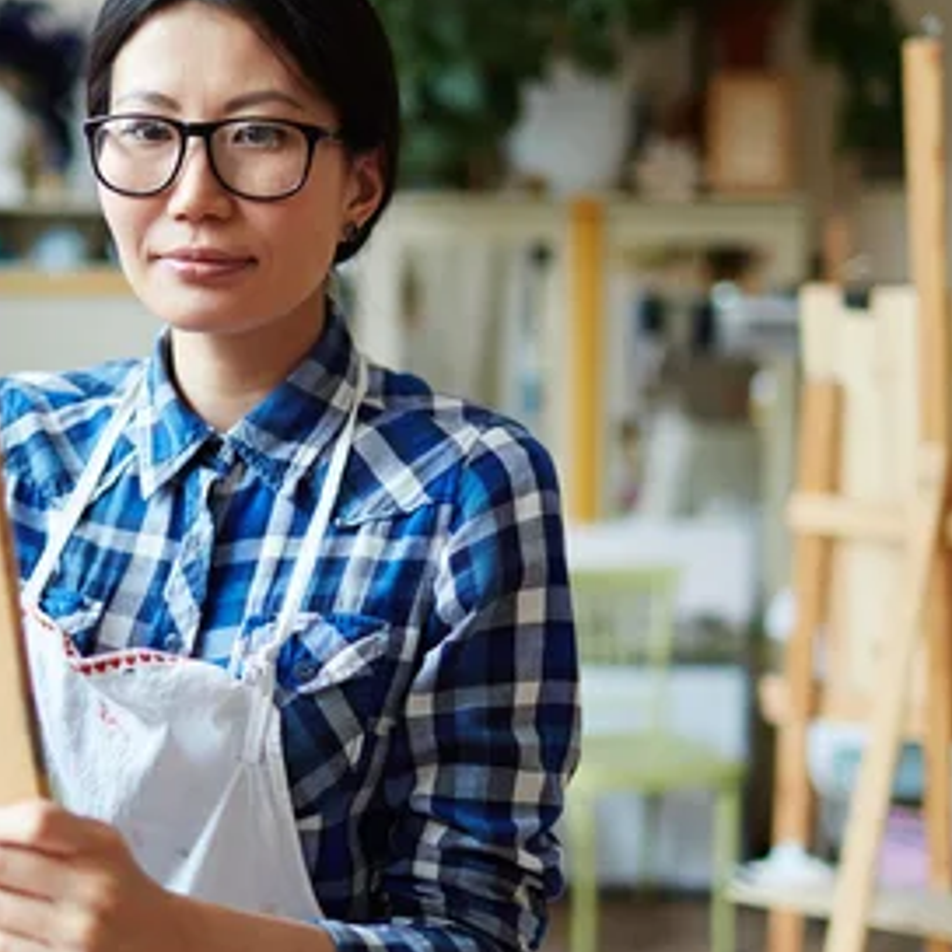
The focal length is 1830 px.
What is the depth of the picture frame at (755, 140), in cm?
406.6
